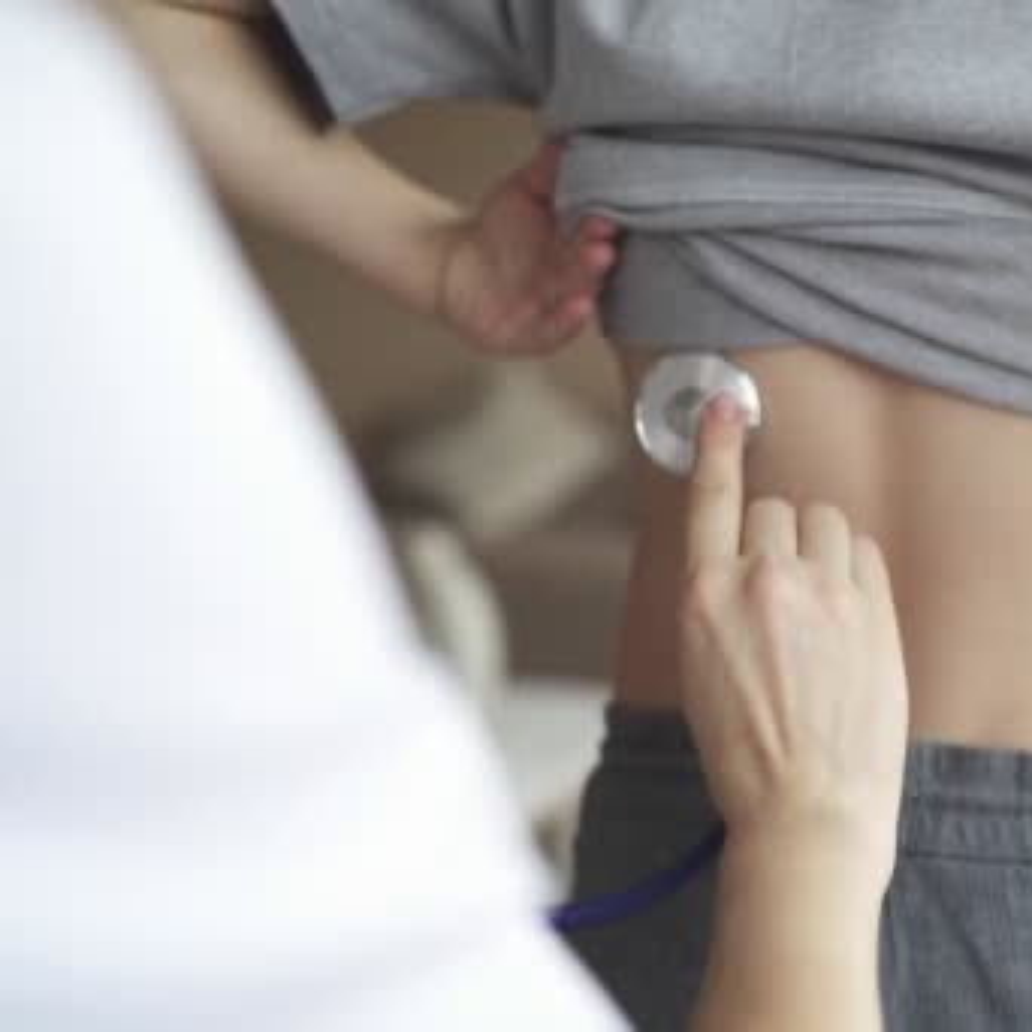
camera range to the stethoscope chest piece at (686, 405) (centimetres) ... 111.3
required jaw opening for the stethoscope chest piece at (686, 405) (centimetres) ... 4.4
